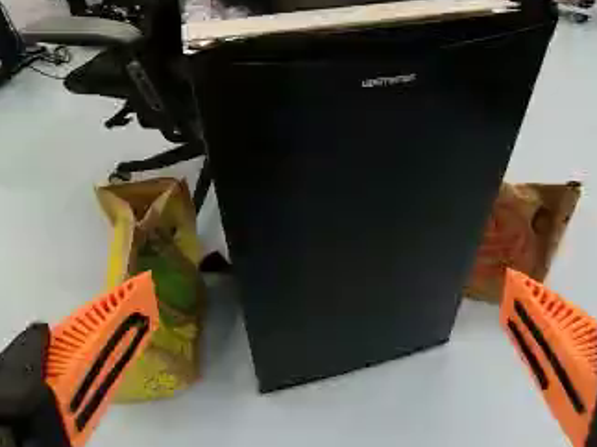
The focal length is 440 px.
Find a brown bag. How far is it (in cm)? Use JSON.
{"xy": [531, 213], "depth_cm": 107.9}
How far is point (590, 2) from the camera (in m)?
2.599
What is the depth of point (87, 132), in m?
1.776
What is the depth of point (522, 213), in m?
1.077
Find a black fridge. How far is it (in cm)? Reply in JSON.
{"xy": [357, 139], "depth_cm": 59.1}
